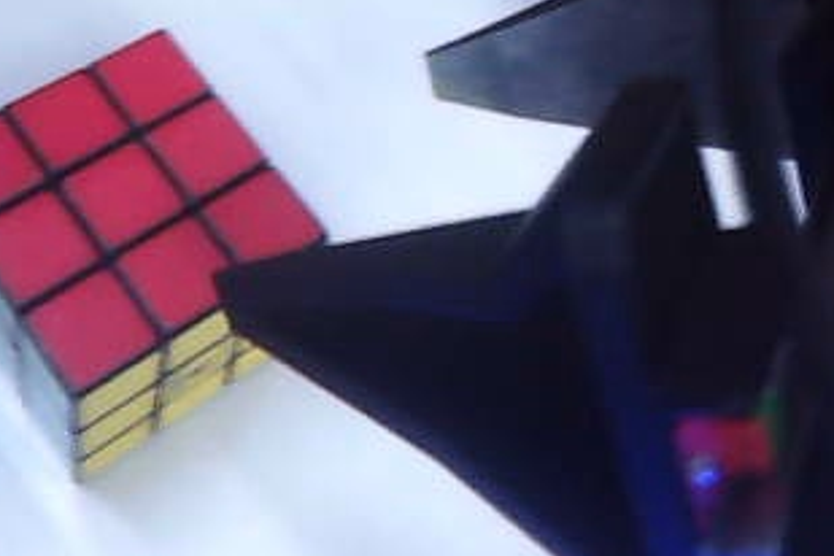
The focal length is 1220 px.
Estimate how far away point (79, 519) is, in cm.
25.2
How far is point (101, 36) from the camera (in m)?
0.313
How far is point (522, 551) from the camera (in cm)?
26.2
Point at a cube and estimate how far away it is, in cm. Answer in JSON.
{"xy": [87, 203], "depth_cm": 22.6}
